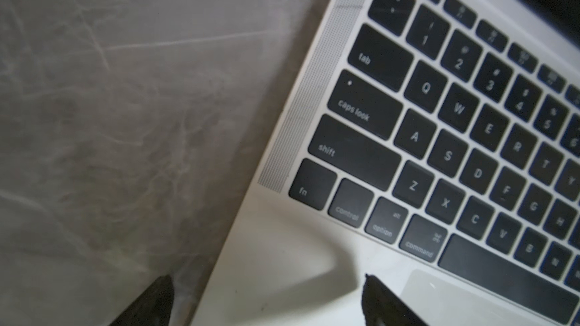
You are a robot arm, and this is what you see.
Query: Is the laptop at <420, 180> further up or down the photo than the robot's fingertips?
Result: up
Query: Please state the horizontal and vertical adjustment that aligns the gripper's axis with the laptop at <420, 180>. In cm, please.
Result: right by 6.9, up by 3.6
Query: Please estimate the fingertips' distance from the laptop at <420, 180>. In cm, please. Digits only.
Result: 8.2
